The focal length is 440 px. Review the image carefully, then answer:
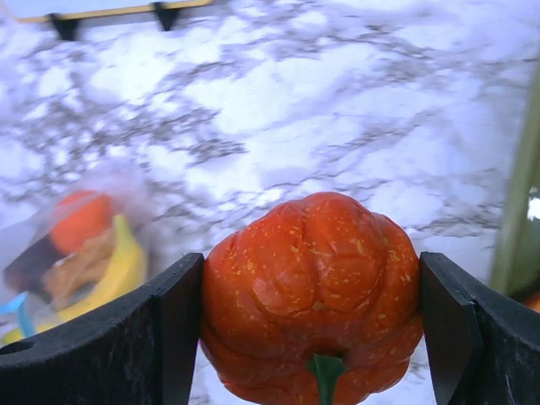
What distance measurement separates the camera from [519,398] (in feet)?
0.215

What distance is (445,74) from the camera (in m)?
0.379

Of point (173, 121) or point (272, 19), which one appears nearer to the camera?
point (272, 19)

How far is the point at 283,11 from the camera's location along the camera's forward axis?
0.457m

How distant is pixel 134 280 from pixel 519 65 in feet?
1.323

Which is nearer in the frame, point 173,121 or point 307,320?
point 307,320

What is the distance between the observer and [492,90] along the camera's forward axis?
0.361 meters

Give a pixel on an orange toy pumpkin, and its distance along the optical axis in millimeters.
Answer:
(311, 301), 112 millimeters

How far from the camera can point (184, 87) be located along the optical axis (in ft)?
1.650

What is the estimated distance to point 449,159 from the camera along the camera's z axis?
1.221 ft

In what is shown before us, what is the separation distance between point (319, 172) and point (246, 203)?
0.278ft

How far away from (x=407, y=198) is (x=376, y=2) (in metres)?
0.194

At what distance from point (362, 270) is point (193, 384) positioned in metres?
0.412

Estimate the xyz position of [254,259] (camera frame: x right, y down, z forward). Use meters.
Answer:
(-0.004, 0.016, 0.122)

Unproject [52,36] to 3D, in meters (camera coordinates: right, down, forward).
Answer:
(-0.271, -0.210, 0.597)

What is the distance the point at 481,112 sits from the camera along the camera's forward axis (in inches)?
14.30

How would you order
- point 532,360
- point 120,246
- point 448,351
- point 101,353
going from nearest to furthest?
point 532,360 < point 101,353 < point 448,351 < point 120,246

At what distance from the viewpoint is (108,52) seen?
1.820ft
